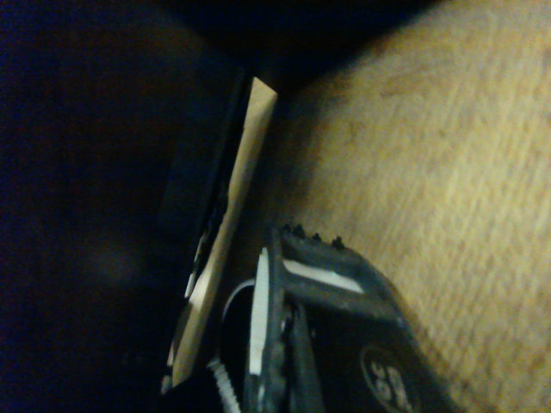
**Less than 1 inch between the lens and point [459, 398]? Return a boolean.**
false

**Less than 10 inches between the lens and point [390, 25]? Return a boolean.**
true

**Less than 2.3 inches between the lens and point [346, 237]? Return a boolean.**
false

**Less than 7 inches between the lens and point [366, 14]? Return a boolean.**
true

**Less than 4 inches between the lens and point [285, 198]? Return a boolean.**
false

